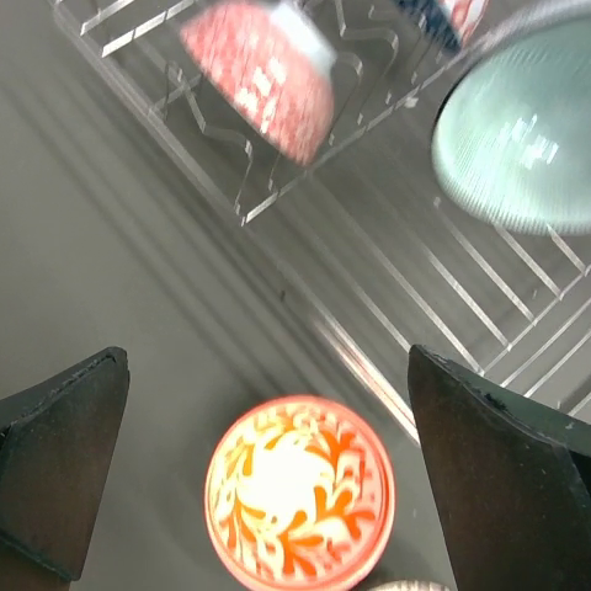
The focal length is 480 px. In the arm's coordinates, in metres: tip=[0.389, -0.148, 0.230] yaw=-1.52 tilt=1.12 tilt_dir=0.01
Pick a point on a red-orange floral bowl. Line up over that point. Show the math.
Red-orange floral bowl: at (299, 505)
Spot straight below the gripper: (249, 393)
Offset right in the picture ≈ 0.034 m
Offset up in the picture ≈ -0.075 m
Picture right, in the arm's axes = (cos(yaw), sin(yaw)) = (cos(-1.52), sin(-1.52)) = (0.051, -0.999)
Picture up, in the arm's axes = (-sin(yaw), cos(yaw)) = (0.999, 0.051)
Move = offset right × picture right + offset up × picture up = 0.034 × (0.051, -0.999) + (-0.075) × (0.999, 0.051) = (-0.073, -0.038) m
Goal = tip + move = (0.389, -0.148) + (-0.073, -0.038) = (0.316, -0.186) m
Distance to move = √((-0.073)² + (-0.038)²) = 0.082 m
Lined up to begin with (within 0.02 m)? 0.082 ≥ 0.02, so no
